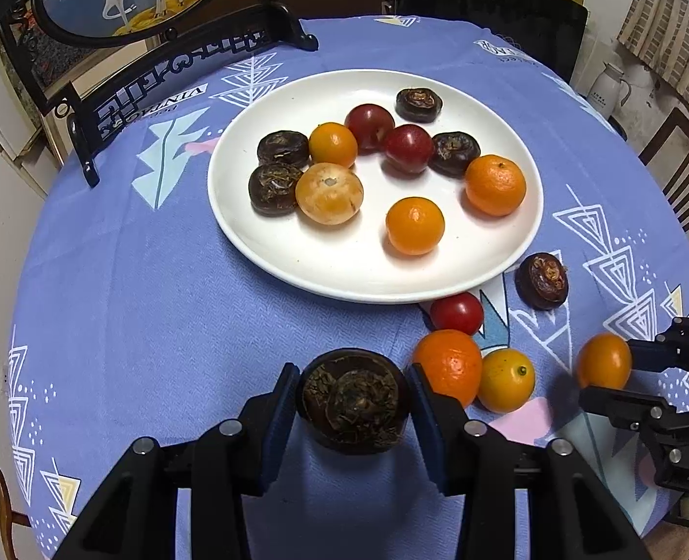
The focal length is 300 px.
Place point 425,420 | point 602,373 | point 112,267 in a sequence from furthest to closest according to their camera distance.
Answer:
point 112,267 > point 602,373 > point 425,420

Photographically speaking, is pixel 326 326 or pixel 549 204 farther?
pixel 549 204

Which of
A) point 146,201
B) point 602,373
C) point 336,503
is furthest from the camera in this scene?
point 146,201

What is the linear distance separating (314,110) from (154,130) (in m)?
0.213

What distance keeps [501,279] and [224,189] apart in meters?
0.204

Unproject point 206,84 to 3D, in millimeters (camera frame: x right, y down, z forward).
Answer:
(-204, -293, 341)

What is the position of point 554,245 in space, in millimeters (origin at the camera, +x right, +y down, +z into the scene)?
(171, -31, 201)

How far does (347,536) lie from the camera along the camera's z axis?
4.75 inches

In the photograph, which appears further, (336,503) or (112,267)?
(112,267)

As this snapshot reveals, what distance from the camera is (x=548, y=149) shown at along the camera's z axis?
251 mm

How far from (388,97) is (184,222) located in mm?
227

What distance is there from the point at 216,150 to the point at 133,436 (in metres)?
0.217

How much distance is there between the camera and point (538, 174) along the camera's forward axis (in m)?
0.189

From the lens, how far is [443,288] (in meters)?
0.149

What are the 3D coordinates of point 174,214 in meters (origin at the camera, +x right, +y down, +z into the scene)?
(-0.146, -0.058, 0.225)

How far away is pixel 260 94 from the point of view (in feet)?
1.001

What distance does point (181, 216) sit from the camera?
223mm

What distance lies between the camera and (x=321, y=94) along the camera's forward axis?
0.258 metres

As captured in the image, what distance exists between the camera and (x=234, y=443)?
0.224 feet

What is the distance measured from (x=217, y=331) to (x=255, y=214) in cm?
8.4

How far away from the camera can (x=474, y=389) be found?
125 millimetres

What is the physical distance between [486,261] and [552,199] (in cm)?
13.1
